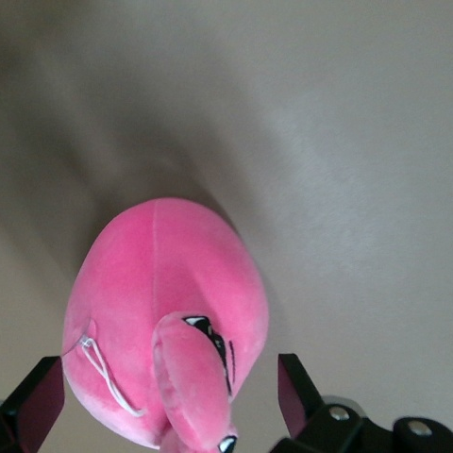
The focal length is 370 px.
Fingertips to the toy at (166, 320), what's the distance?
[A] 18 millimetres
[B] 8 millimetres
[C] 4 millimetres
[A] 18 millimetres
